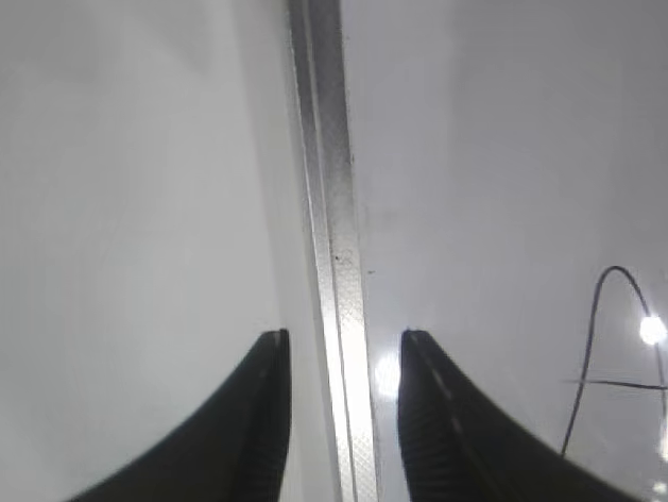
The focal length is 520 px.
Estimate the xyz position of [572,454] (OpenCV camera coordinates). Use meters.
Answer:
(0.117, 0.099, 0.261)

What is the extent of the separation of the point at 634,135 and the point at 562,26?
0.053 m

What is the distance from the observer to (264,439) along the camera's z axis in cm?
8.5

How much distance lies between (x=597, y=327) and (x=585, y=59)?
116 mm

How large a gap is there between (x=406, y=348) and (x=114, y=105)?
129 millimetres

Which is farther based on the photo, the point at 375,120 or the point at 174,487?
the point at 375,120

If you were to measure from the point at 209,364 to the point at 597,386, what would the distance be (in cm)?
17.6

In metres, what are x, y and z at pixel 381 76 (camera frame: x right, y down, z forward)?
(0.017, -0.061, 0.179)

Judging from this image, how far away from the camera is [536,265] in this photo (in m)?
0.217

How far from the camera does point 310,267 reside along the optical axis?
207 mm

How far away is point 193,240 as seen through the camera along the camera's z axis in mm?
196

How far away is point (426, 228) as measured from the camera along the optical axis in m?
0.205

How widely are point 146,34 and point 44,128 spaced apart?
47 millimetres

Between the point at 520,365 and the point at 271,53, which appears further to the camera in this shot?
the point at 520,365

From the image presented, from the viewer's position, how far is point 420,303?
21.8cm

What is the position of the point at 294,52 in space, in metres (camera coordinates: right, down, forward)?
(-0.013, -0.067, 0.174)

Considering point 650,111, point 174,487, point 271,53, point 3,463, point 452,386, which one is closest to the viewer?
point 174,487

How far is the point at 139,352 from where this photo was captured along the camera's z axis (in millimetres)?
213

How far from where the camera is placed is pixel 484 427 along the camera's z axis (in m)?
0.080

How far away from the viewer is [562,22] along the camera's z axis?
17.9 cm

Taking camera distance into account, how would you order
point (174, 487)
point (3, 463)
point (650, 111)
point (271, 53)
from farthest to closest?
point (3, 463) → point (650, 111) → point (271, 53) → point (174, 487)

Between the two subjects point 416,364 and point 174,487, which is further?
point 416,364

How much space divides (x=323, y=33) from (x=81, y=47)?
0.255 feet
